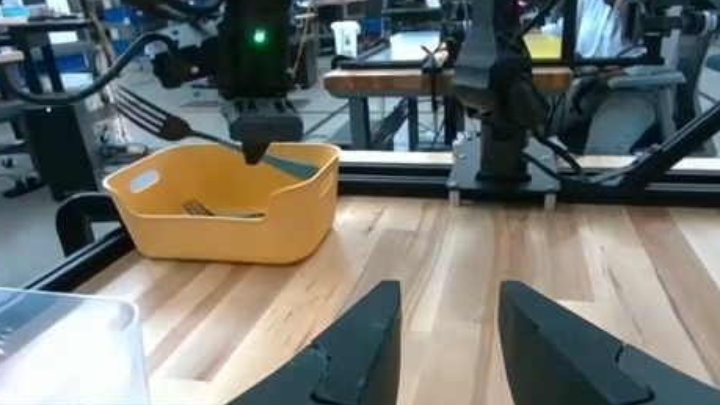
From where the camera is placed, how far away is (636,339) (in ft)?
1.09

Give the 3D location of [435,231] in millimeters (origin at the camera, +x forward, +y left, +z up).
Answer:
(518, -78, -30)

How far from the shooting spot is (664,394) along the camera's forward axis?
0.06 metres

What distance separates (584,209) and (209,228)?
386 millimetres

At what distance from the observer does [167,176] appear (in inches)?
22.43

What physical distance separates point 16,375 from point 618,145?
1.88 m

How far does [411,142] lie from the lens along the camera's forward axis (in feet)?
8.98

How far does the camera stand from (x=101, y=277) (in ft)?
1.59

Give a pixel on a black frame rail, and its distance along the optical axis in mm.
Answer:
[563,167], 590 mm

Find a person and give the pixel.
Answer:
(595, 27)

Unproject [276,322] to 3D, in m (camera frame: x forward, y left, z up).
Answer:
(0.394, 0.062, -0.092)

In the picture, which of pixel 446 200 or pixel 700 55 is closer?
pixel 446 200

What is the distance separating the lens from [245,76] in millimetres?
422

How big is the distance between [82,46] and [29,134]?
175.7 centimetres

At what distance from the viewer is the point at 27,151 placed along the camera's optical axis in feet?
11.70

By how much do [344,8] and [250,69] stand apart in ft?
16.84

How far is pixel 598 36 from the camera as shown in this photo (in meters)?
1.77

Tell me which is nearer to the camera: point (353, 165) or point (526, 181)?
point (526, 181)

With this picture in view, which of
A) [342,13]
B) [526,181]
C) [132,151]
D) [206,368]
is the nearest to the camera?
[206,368]
